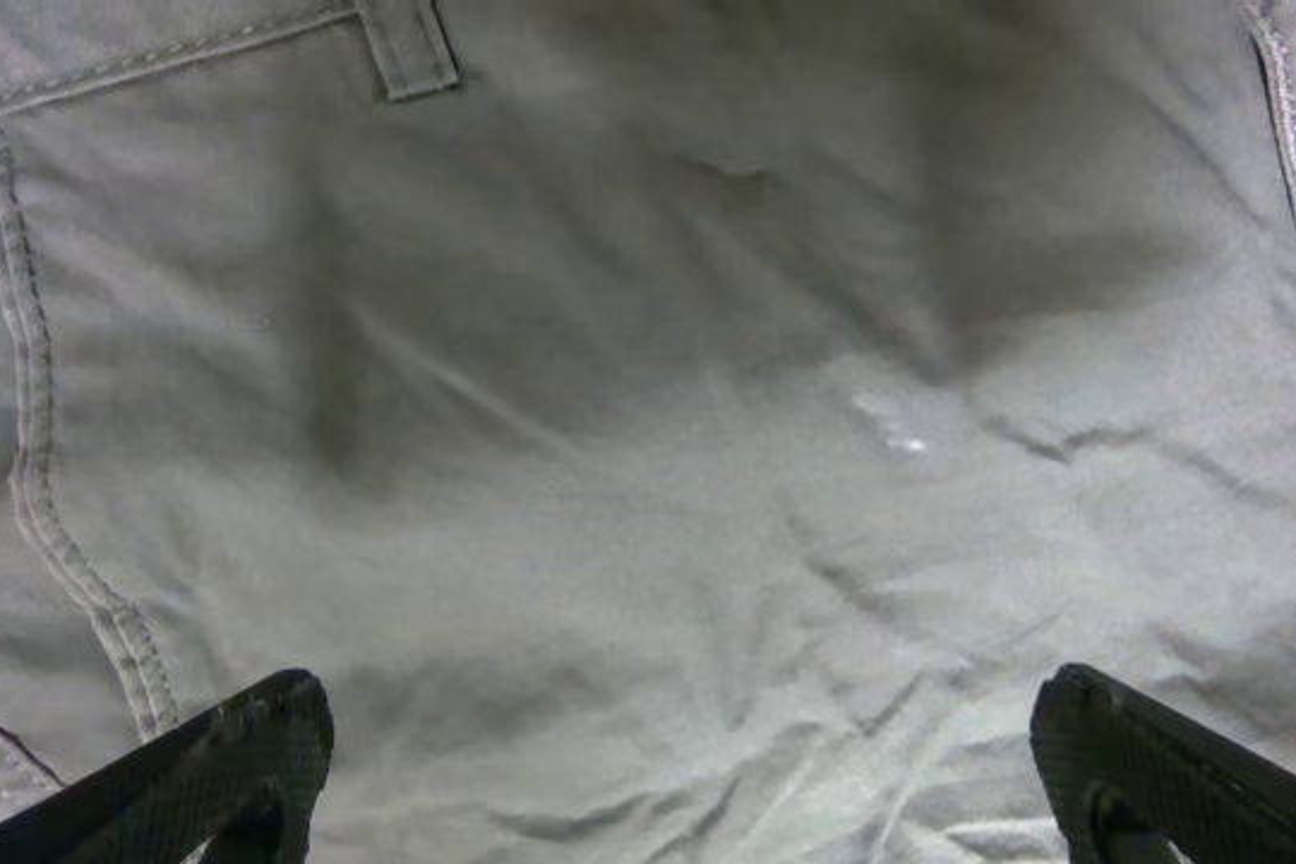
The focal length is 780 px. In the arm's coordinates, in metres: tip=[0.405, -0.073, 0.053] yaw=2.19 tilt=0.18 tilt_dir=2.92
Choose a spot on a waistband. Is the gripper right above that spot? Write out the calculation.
Waistband: pixel (10, 56)
Spot straight below the gripper: (642, 500)
Gap right in the picture ≈ -0.094 m
Gap up in the picture ≈ 0.078 m
Picture right, in the arm's axes = (cos(yaw), sin(yaw)) = (cos(2.19), sin(2.19)) = (-0.580, 0.814)
Picture up, in the arm's axes = (-sin(yaw), cos(yaw)) = (-0.814, -0.580)
Move = gap right × picture right + gap up × picture up = -0.094 × (-0.580, 0.814) + 0.078 × (-0.814, -0.580) = (-0.009, -0.122) m
New position = tip + move = (0.405, -0.073) + (-0.009, -0.122) = (0.396, -0.195) m
Distance to move = √((-0.009)² + (-0.122)²) = 0.122 m
Lined up (within 0.02 m)? 0.122 ≥ 0.02, so no
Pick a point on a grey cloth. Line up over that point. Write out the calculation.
Grey cloth: pixel (670, 380)
Spot straight below the gripper: (642, 500)
Gap right in the picture ≈ 0.005 m
Gap up in the picture ≈ 0.025 m
Picture right, in the arm's axes = (cos(yaw), sin(yaw)) = (cos(2.19), sin(2.19)) = (-0.580, 0.814)
Picture up, in the arm's axes = (-sin(yaw), cos(yaw)) = (-0.814, -0.580)
Move = gap right × picture right + gap up × picture up = 0.005 × (-0.580, 0.814) + 0.025 × (-0.814, -0.580) = (-0.023, -0.010) m
New position = tip + move = (0.405, -0.073) + (-0.023, -0.010) = (0.382, -0.083) m
Distance to move = √((-0.023)² + (-0.010)²) = 0.025 m
Lined up before moving (within 0.02 m)? 0.025 ≥ 0.02, so no
